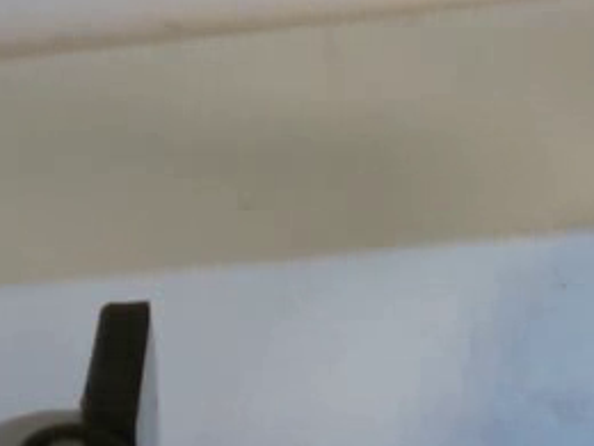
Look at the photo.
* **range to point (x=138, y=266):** 32.5 cm
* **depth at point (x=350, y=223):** 32.3 cm
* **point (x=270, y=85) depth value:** 33.5 cm
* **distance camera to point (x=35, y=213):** 33.0 cm
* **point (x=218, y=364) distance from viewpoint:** 31.7 cm
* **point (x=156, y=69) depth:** 33.8 cm
